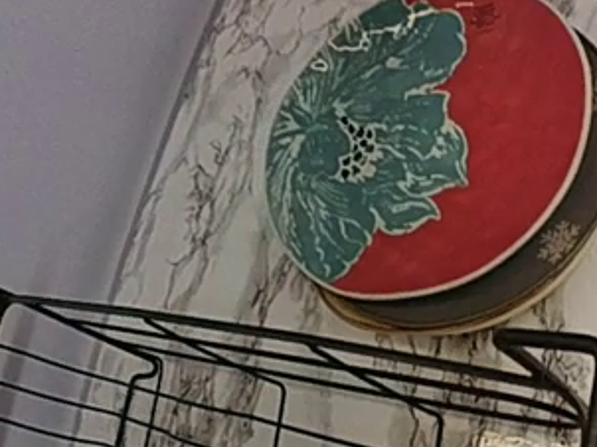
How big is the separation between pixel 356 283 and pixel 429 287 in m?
0.047

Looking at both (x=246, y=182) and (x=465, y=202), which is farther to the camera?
(x=246, y=182)

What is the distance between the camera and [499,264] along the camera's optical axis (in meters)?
0.318

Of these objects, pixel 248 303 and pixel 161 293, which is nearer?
pixel 248 303

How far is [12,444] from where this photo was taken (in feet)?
1.878

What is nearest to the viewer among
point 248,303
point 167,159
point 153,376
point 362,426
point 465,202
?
point 465,202

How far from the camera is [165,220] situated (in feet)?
2.018

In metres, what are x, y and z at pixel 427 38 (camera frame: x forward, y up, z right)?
(0.417, 0.121, 0.081)

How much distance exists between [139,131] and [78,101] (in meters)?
0.078

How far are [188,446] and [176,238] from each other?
0.618ft

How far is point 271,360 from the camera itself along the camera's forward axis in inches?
18.43

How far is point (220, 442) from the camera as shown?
1.541 ft

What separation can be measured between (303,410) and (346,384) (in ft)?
0.129

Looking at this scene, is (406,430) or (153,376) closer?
(406,430)

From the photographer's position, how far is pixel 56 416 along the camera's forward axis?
60.7 cm

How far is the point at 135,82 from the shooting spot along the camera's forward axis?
0.674m

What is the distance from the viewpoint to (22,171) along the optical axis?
58.6cm

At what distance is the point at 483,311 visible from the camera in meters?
0.325

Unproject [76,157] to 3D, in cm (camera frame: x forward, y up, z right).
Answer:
(62.8, 6.7, -21.6)

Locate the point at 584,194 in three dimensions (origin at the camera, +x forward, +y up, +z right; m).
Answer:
(0.309, 0.017, 0.140)

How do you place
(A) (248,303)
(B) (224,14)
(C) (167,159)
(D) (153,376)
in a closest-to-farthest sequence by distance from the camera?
(A) (248,303), (D) (153,376), (C) (167,159), (B) (224,14)

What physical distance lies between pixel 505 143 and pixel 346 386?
0.591 ft

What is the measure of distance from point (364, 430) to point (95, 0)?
49.0cm
